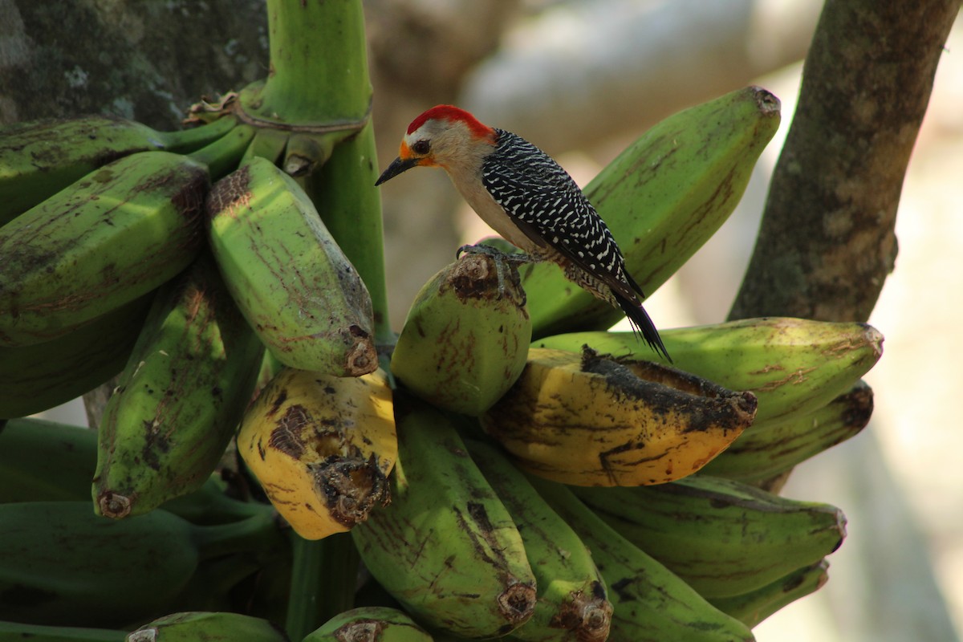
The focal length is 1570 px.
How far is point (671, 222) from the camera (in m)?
0.656
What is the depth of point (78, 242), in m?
0.554
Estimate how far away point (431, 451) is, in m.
0.578
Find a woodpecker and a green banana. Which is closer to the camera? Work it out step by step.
Woodpecker: at (525, 203), depth ≈ 78.5 cm
Green banana: at (757, 357), depth ≈ 62.7 cm
Compare the depths: 62.7 < 78.5
Answer: green banana
